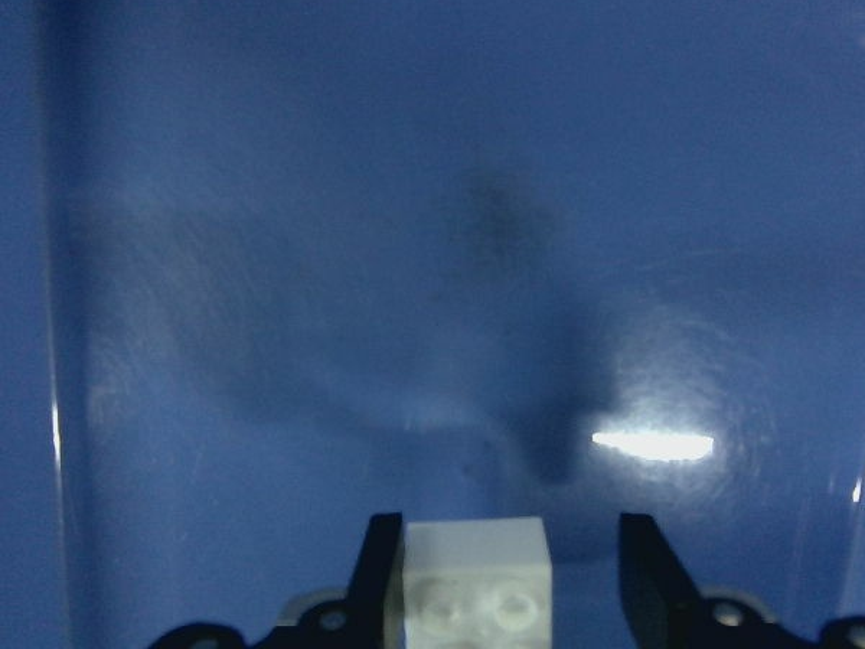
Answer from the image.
<question>Please find the distance between the block and the gripper's fingertips. Tell me briefly.</question>
<answer>Approximately 25 mm.</answer>
